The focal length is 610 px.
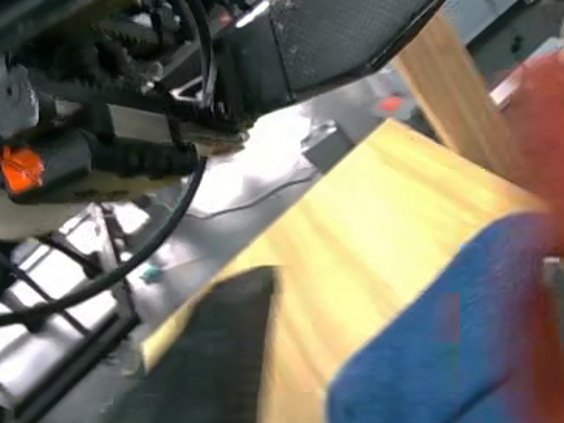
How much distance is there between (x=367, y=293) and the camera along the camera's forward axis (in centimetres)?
45.1

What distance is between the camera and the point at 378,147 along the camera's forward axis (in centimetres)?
57.5

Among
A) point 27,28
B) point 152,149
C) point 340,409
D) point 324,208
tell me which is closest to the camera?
point 27,28

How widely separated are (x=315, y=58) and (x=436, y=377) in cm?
26.2

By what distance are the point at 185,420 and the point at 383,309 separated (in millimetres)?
378

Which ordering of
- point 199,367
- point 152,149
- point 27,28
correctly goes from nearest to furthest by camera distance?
1. point 199,367
2. point 27,28
3. point 152,149

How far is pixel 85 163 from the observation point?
0.13m

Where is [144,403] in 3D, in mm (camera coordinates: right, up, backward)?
(-15, -21, -69)

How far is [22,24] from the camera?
100 millimetres

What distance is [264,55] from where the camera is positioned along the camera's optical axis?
160 millimetres

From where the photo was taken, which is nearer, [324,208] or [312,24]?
[312,24]

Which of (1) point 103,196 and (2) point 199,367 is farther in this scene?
(1) point 103,196

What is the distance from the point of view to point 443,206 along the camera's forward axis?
1.517 feet

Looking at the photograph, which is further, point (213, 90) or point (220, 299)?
point (213, 90)

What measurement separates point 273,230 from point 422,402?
0.28 m

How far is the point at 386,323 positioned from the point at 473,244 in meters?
0.08

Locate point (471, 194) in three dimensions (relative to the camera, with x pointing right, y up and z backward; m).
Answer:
(0.146, 0.013, -0.452)

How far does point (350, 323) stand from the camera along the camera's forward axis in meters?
0.44

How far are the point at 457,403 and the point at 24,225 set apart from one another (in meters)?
0.26

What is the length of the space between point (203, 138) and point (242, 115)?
0.041 ft

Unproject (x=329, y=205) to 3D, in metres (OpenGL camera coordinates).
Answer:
(0.045, 0.006, -0.565)

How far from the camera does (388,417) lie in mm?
356

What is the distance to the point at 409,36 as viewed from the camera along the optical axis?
5.35 inches
